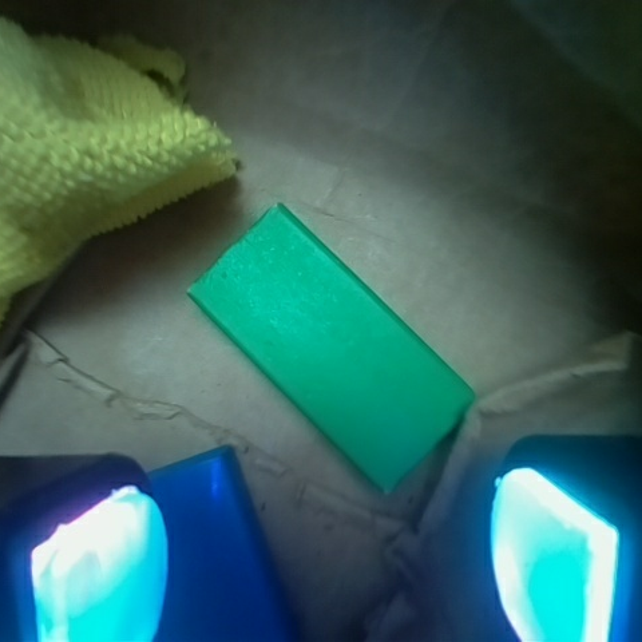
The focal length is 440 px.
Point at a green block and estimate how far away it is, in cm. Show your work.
Pixel: (328, 341)
Edges: (233, 247), (432, 446)
Apparent size = sqrt((432 - 233)^2 + (446 - 247)^2) = 281 px
Actual size: about 5.8 cm
Distance = focal length * actual size / apparent size = 440 * 5.8 / 281 = 9.1 cm
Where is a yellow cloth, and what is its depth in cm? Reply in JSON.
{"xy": [39, 143], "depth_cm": 5.7}
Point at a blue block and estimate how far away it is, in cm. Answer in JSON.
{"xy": [224, 589], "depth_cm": 8.9}
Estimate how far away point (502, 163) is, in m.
0.098
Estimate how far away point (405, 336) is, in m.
0.091
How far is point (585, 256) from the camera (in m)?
0.102
